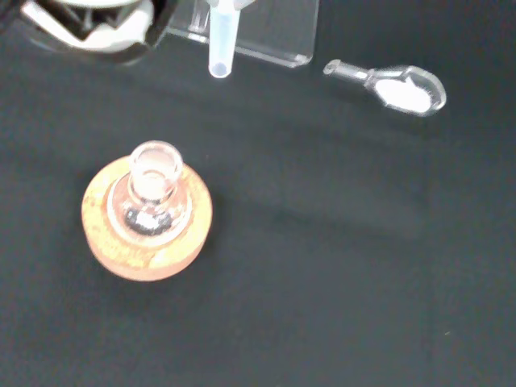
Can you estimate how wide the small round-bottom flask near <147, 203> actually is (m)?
0.080 m
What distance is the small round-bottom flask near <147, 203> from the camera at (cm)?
27.9 cm
